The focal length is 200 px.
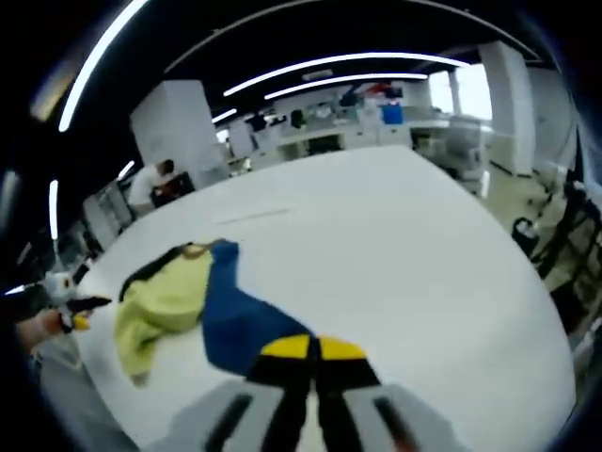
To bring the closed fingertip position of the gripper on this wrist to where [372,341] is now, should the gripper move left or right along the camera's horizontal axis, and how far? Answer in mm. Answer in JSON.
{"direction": "right", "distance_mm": 54}

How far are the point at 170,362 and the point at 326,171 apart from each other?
2.359 ft

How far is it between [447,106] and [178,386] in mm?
7093

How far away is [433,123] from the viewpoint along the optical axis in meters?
1.871

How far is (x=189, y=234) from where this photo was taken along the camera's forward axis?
559mm

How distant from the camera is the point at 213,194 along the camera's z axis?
0.914m

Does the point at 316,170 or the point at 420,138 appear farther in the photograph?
the point at 420,138

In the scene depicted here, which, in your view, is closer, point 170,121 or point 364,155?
point 364,155

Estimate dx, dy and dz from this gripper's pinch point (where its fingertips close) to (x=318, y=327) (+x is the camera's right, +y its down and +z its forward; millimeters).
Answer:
(-1, 42, 87)

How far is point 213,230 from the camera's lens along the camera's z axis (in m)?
0.524

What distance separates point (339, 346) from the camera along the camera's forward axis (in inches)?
3.76

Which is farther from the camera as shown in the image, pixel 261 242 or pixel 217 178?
pixel 217 178

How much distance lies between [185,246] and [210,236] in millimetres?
78

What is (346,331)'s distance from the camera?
20.0cm

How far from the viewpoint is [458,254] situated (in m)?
0.235

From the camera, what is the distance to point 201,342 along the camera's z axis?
0.224m

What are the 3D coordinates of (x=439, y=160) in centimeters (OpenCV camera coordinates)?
(155.6, -98.9, 183.6)

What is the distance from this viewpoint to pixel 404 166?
58.4 cm

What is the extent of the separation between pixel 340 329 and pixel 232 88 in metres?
5.605

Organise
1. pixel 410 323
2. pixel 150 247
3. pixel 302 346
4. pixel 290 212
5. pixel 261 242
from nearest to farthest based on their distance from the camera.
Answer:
pixel 302 346
pixel 410 323
pixel 261 242
pixel 290 212
pixel 150 247

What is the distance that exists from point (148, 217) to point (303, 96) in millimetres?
6115

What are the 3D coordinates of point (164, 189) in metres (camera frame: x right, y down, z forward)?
(-2.176, -0.800, 2.284)

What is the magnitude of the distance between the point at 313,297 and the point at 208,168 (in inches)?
119.80

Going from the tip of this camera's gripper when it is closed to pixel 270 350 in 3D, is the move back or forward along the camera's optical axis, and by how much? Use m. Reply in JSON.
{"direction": "back", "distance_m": 0.039}

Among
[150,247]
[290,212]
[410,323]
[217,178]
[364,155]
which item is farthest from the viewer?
[217,178]

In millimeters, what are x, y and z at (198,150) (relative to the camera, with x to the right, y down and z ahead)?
(-1737, -1459, 2491)

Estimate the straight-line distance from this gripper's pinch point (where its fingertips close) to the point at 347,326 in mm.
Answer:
93
